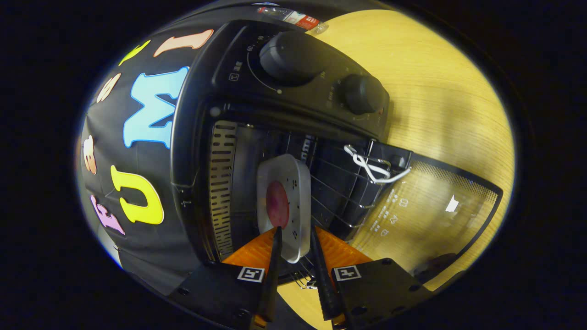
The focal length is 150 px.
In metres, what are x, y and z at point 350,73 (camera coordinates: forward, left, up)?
(0.082, -0.039, 0.080)

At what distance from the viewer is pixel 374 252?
4.87 inches

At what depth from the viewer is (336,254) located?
8.5cm

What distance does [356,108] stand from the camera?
0.301ft

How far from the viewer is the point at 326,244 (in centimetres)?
10.1

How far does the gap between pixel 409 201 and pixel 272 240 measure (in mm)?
131

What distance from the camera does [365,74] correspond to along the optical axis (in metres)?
0.090

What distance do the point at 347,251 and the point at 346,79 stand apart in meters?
0.142

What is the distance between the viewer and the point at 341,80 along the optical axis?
0.269ft

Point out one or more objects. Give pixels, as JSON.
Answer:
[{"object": "black toaster oven", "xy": [229, 78]}, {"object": "white cord", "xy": [371, 167]}, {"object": "wooden table", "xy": [435, 82]}, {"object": "wire rack", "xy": [341, 183]}, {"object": "white rectangular plate", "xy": [296, 183]}, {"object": "slotted inner side wall", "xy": [222, 192]}]

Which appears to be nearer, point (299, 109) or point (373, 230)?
point (299, 109)

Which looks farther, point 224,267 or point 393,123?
point 393,123

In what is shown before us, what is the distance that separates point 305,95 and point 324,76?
2.2 centimetres

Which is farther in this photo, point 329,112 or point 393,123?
point 393,123

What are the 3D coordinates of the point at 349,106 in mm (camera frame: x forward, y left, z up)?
(92, -37, 50)

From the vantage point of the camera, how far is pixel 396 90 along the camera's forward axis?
0.121 m

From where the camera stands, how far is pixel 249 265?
6.7 cm

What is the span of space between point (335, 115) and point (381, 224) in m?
0.132
